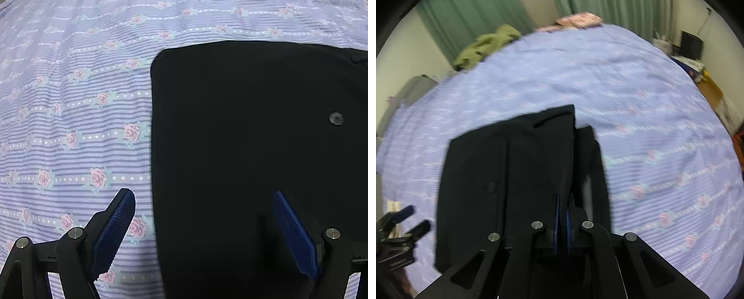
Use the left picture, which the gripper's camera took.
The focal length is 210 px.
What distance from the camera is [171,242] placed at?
0.165m

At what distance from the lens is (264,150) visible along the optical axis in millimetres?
182

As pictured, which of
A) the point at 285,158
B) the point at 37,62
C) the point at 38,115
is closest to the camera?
the point at 285,158

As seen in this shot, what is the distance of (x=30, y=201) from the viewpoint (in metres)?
0.209

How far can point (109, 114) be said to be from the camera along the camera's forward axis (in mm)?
235

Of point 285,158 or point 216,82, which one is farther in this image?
point 216,82

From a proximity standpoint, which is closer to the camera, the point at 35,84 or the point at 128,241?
the point at 128,241

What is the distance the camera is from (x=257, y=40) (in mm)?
245

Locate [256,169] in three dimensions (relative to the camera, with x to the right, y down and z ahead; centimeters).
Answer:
(6.4, 1.9, 17.6)

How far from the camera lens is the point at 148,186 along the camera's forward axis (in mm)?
202

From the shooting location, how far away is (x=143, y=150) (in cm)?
21.5

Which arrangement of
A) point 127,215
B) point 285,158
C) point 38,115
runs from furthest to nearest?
1. point 38,115
2. point 285,158
3. point 127,215

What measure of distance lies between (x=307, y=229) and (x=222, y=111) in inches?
5.79

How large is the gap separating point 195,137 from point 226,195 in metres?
0.061

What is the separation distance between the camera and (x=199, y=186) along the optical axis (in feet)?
0.588

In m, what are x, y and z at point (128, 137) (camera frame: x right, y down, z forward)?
(-0.060, -0.012, 0.221)

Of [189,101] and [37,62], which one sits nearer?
[189,101]

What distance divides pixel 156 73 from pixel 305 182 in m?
0.203

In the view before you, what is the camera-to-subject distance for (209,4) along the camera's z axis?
0.295 m

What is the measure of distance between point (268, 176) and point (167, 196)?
9.1 cm

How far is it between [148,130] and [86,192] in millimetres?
97

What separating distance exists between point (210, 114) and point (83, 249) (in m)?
0.167

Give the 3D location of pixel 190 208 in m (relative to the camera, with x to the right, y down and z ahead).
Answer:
(0.005, 0.051, 0.173)
